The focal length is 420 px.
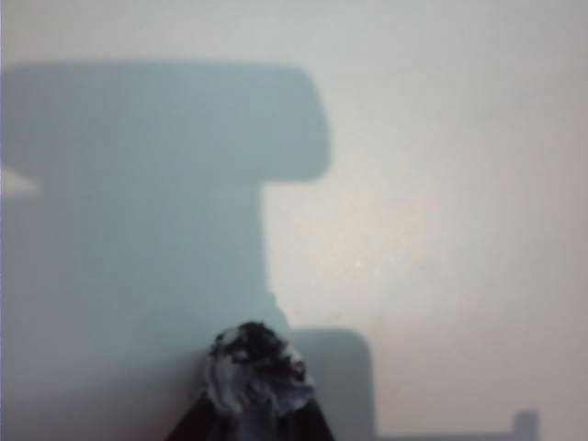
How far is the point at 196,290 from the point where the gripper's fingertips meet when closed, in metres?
0.029

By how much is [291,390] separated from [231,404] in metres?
0.013

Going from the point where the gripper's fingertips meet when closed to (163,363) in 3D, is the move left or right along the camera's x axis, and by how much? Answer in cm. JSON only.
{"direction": "left", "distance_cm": 2.6}

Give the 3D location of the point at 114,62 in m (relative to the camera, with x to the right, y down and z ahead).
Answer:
(-0.045, -0.038, 0.101)

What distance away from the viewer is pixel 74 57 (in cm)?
10.1

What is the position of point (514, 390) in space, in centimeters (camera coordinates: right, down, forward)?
(5.6, 4.4, 11.0)

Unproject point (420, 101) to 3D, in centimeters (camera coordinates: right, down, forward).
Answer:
(2.9, -3.0, 10.4)

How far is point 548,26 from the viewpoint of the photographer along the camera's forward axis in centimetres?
10.3

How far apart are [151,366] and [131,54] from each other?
7.8 centimetres

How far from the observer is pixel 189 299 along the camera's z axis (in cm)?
10.6

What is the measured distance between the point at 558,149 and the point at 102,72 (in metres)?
0.114

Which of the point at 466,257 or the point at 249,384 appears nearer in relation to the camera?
the point at 249,384

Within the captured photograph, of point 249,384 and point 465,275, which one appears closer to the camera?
point 249,384

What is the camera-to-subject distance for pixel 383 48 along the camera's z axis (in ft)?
0.336

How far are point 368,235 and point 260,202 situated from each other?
0.029 m

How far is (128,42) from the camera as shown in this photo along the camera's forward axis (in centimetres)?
10.1

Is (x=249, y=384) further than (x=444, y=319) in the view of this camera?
No

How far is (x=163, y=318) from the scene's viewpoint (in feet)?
0.349

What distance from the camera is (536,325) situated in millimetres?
109

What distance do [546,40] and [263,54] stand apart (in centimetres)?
7.0

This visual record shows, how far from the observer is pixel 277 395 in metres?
0.085

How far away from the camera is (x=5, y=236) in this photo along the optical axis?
0.104 meters

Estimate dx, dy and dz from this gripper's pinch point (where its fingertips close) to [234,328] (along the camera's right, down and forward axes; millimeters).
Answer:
(-8, -11, 11)

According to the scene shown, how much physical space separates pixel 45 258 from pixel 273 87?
0.071m
